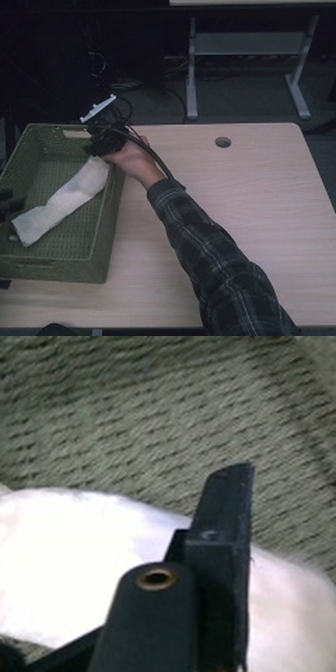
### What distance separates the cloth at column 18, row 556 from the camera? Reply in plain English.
Depth: 24.3cm.

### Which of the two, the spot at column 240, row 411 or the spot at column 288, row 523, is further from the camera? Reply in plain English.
The spot at column 240, row 411, I'd say.

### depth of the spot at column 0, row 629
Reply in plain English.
Maybe 23.6cm.

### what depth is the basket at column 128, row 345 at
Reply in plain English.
That's 29.6cm.

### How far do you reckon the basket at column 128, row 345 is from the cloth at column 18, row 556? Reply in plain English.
It comes to 14.0cm.

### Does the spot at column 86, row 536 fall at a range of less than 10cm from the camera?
No

